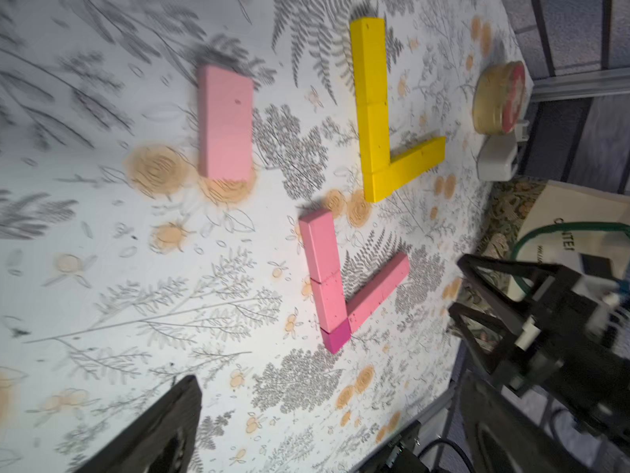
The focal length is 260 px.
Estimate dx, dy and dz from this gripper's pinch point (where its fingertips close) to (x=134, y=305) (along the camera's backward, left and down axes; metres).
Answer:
(-0.074, 0.116, -0.010)

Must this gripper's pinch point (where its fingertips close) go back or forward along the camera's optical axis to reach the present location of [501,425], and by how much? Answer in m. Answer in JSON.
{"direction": "back", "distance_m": 0.027}

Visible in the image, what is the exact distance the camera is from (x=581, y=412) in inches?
7.72

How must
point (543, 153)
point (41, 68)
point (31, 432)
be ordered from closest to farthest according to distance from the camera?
point (41, 68)
point (31, 432)
point (543, 153)

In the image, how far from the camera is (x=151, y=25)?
0.143 metres

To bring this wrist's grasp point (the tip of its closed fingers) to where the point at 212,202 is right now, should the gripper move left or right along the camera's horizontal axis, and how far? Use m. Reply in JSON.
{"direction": "left", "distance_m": 0.074}

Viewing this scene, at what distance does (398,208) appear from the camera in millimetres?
335

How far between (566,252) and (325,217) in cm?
43.0

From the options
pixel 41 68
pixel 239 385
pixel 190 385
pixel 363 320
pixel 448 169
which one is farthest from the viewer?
pixel 448 169

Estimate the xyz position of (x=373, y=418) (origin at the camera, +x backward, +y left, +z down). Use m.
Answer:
(-0.428, -0.096, 0.276)

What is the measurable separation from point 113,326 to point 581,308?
0.339 metres

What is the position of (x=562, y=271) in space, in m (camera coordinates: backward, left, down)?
(-0.239, -0.233, 0.031)

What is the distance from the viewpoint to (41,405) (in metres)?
0.153

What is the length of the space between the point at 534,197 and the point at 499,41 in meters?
0.260

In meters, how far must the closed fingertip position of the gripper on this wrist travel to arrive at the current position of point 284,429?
0.245

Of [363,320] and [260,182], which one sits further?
[363,320]

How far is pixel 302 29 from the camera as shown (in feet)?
0.644

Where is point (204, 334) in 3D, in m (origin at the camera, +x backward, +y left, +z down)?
(-0.205, 0.083, 0.069)

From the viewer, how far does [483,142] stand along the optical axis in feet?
1.495

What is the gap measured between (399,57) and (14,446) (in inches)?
15.40

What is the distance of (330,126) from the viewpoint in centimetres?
23.4

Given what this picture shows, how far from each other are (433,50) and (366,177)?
0.568ft

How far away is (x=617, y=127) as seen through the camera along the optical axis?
51.6 centimetres

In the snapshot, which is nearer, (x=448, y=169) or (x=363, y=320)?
(x=363, y=320)

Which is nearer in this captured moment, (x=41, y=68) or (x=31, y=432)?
(x=41, y=68)

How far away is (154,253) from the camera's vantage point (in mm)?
170

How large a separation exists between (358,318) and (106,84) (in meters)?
0.280
